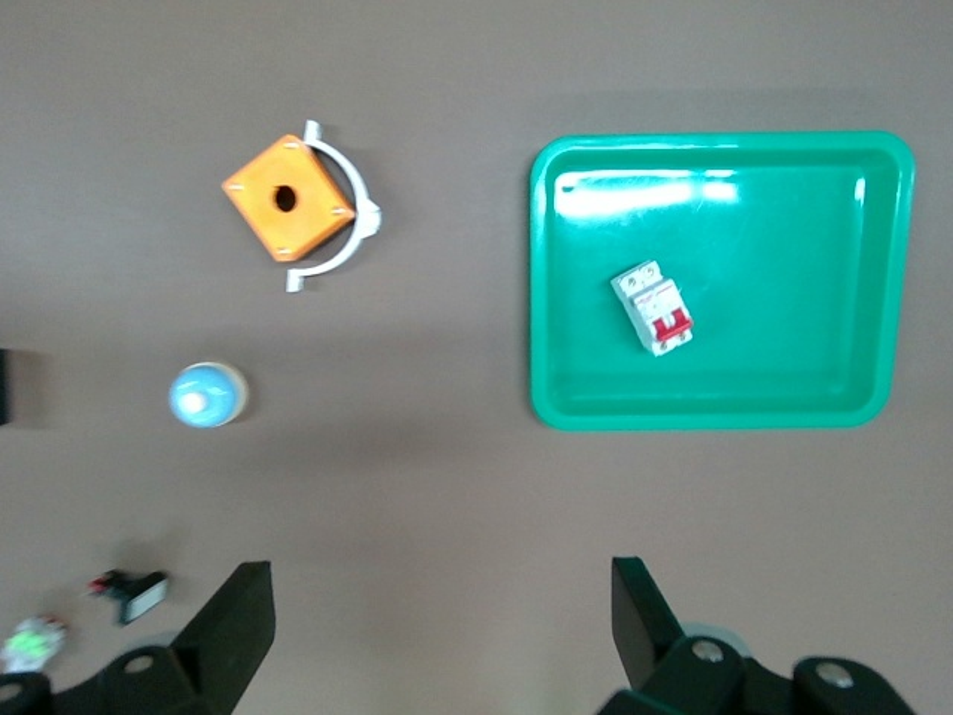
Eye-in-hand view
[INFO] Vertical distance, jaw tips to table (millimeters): 394
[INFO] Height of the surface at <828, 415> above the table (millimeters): 25
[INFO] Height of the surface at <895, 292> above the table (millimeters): 26
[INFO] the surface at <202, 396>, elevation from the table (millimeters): 36
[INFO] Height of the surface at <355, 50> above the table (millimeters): 0
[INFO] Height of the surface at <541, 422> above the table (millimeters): 0
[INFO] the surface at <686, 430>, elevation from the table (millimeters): 27
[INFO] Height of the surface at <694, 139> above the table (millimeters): 23
